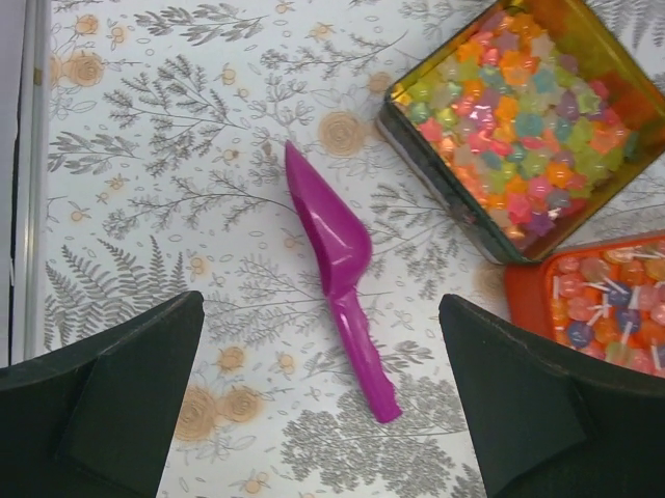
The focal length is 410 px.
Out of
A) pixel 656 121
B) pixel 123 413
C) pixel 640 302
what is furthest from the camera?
pixel 640 302

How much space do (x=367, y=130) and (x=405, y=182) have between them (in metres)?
0.06

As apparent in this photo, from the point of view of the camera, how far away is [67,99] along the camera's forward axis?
336 mm

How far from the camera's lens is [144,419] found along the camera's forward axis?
10.3cm

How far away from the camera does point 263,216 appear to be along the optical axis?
34.0 cm

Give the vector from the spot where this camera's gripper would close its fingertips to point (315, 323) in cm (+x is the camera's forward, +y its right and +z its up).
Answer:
(18.9, -0.6, -4.0)

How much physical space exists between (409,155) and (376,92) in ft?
0.22

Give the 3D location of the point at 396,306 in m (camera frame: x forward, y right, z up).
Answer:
(0.343, 0.061, -0.045)

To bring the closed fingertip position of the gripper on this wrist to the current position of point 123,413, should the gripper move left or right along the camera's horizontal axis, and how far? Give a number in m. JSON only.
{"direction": "left", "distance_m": 0.045}

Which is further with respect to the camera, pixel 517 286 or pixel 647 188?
pixel 647 188

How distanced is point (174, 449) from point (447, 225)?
0.29 meters

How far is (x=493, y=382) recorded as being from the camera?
0.10 metres

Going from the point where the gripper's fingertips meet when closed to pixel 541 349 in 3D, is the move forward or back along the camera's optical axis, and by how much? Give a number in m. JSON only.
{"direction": "back", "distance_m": 0.059}

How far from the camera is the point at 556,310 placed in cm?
34.3

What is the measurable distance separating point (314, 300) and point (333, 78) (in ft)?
0.62

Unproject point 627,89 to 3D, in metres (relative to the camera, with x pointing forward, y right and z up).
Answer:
(0.324, 0.244, 0.131)

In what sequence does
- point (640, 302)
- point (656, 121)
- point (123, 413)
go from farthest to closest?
point (640, 302), point (656, 121), point (123, 413)

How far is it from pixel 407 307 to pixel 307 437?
13.6cm

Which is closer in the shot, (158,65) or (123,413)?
(123,413)

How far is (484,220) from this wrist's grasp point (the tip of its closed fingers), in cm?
19.5

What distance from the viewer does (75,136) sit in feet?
1.10

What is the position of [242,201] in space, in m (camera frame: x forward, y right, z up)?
(0.340, -0.068, 0.043)

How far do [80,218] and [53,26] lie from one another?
0.16 metres

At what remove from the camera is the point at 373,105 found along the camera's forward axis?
1.143 ft

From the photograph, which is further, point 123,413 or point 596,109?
point 596,109

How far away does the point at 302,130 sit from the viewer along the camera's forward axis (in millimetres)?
345

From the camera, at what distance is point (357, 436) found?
1.106 feet
